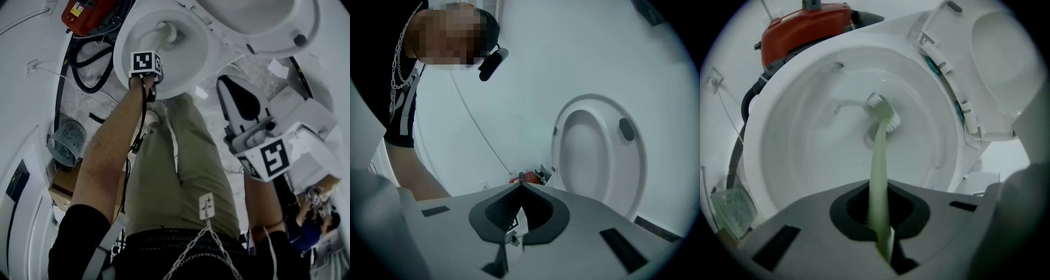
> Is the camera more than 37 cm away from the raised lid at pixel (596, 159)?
Nope.
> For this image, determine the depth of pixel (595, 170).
18.9 cm.
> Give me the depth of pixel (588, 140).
20.5 cm.
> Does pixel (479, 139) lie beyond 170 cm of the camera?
Nope.
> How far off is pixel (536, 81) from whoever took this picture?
74.6 cm.
